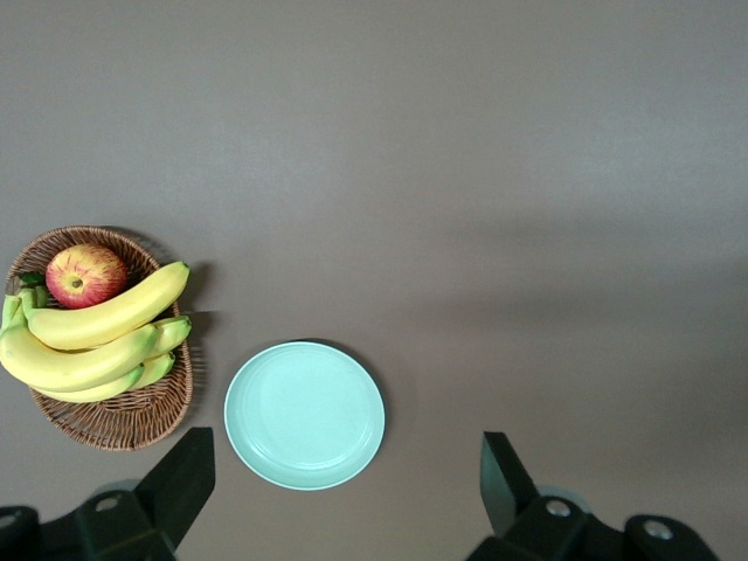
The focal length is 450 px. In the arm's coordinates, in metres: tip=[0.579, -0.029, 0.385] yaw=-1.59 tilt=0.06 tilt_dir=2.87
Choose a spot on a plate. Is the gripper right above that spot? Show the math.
Plate: pixel (305, 408)
Where the gripper would land: (374, 289)
Error right in the image ≈ -0.092 m
Error up in the image ≈ -0.153 m
Image right, in the arm's axes = (cos(yaw), sin(yaw)) = (cos(-1.59), sin(-1.59)) = (-0.019, -1.000)
Image up, in the arm's axes = (-sin(yaw), cos(yaw)) = (1.000, -0.019)
Move = error right · image right + error up · image up = -0.092 · (-0.019, -1.000) + (-0.153) · (1.000, -0.019) = (-0.151, 0.095) m
Goal = tip + move = (0.579, -0.029) + (-0.151, 0.095) = (0.428, 0.066) m
Length of the move = √((-0.151)² + 0.095²) = 0.178 m
Lined up (within 0.02 m)? 0.178 ≥ 0.02, so no
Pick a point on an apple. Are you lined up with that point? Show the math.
Apple: pixel (87, 274)
Where the gripper would land: (374, 289)
Error right in the image ≈ -0.305 m
Error up in the image ≈ 0.034 m
Image right, in the arm's axes = (cos(yaw), sin(yaw)) = (cos(-1.59), sin(-1.59)) = (-0.019, -1.000)
Image up, in the arm's axes = (-sin(yaw), cos(yaw)) = (1.000, -0.019)
Move = error right · image right + error up · image up = -0.305 · (-0.019, -1.000) + 0.034 · (1.000, -0.019) = (0.040, 0.304) m
Goal = tip + move = (0.579, -0.029) + (0.040, 0.304) = (0.619, 0.275) m
Length of the move = √(0.040² + 0.304²) = 0.307 m
Lined up (within 0.02 m)? 0.307 ≥ 0.02, so no
